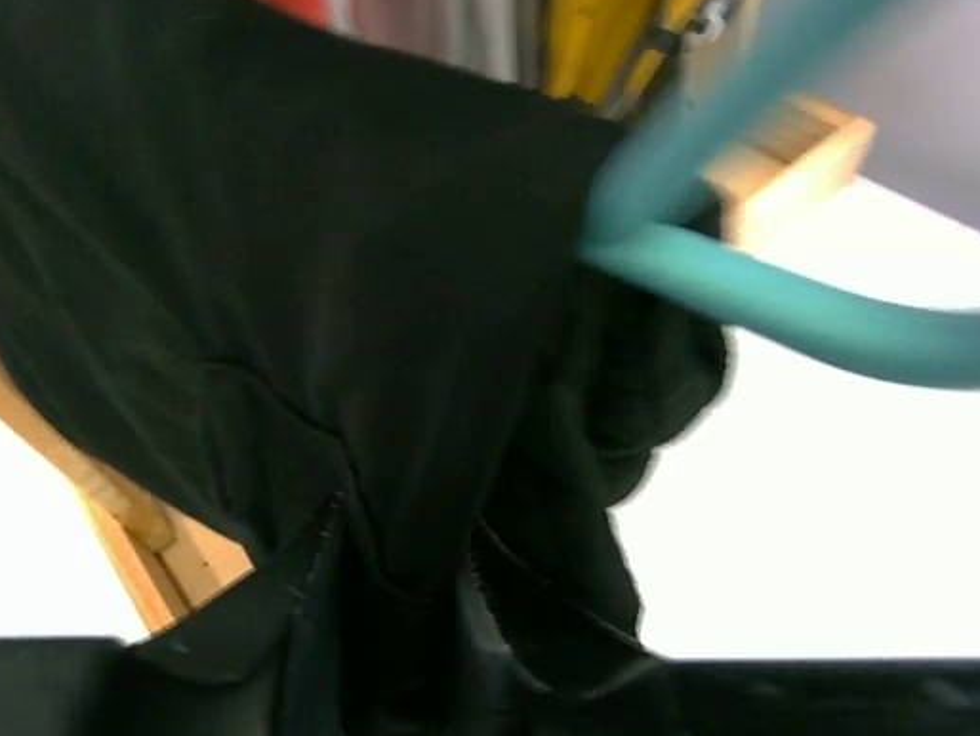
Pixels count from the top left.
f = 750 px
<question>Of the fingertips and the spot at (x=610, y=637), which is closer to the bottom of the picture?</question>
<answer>The spot at (x=610, y=637) is closer to the bottom edge than the fingertips.</answer>
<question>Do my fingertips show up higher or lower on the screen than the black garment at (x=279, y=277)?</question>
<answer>In the picture, the fingertips appear lower than the black garment at (x=279, y=277).</answer>
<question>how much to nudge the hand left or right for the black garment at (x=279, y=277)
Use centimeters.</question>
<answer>Estimate: 2.0 centimeters left.</answer>
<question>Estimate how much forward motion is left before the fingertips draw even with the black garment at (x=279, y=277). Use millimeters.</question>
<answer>18 millimeters in the pointing direction.</answer>
